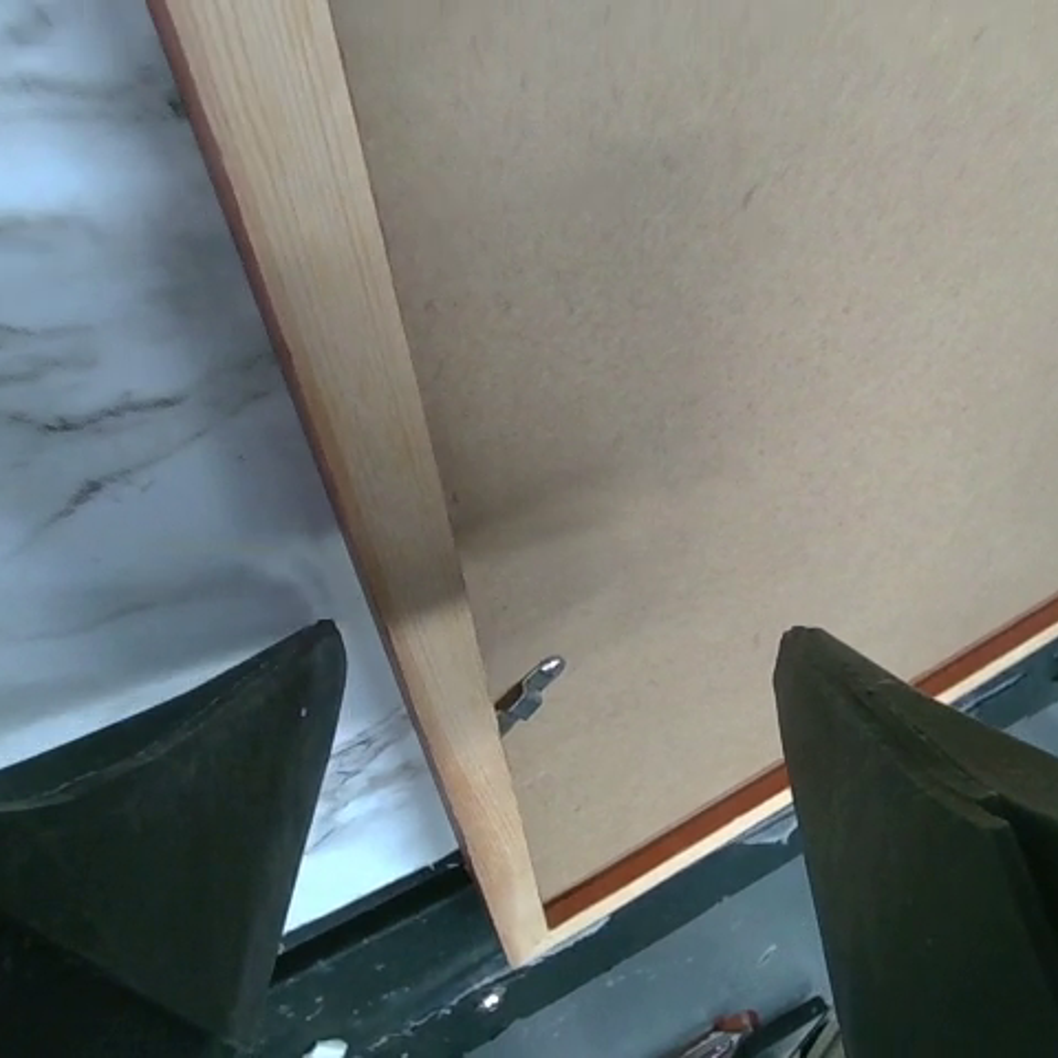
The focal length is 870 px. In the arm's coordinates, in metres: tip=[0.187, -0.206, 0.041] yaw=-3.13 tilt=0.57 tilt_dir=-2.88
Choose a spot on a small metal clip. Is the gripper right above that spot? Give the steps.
Small metal clip: pixel (519, 704)
Spot straight below the gripper: (498, 562)
Gap right in the image: about 0.000 m
Gap up in the image: about -0.046 m
Image right, in the arm's axes = (cos(yaw), sin(yaw)) = (cos(-3.13), sin(-3.13)) = (-1.000, -0.012)
Image up, in the arm's axes = (-sin(yaw), cos(yaw)) = (0.012, -1.000)
Move = gap right * image right + gap up * image up = 0.000 * (-1.000, -0.012) + (-0.046) * (0.012, -1.000) = (-0.001, 0.046) m
New position = tip + move = (0.187, -0.206) + (-0.001, 0.046) = (0.186, -0.160) m
Length of the move = sqrt((-0.001)^2 + 0.046^2) = 0.046 m
Lined up (within 0.02 m)? 0.046 >= 0.02, so no
